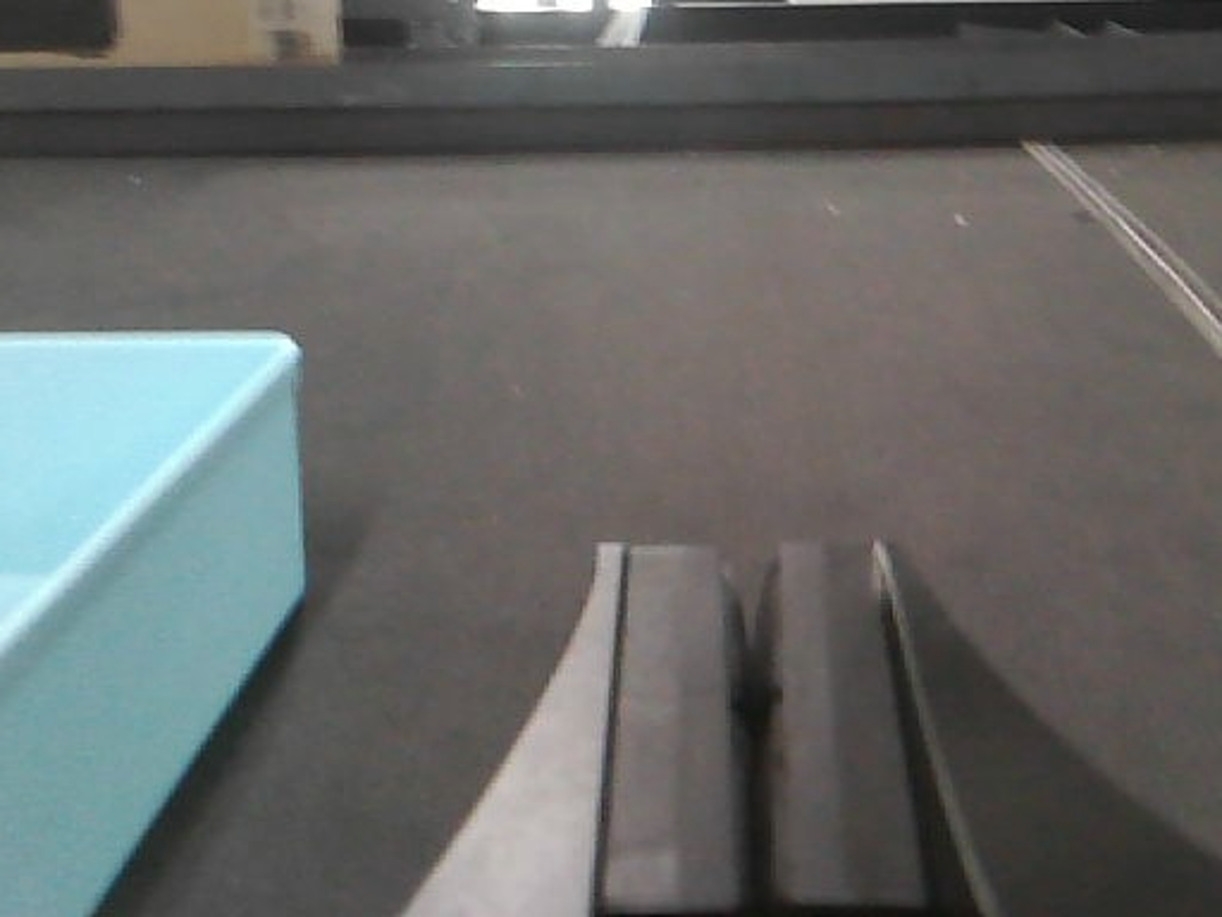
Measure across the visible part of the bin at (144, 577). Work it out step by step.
Actual size ≈ 16.8 cm
Endpoints: (144, 335), (144, 839)
Size in pixels = 839 − 335 = 504 px
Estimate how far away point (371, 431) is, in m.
0.56
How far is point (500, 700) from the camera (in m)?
0.39
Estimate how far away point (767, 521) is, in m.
0.48
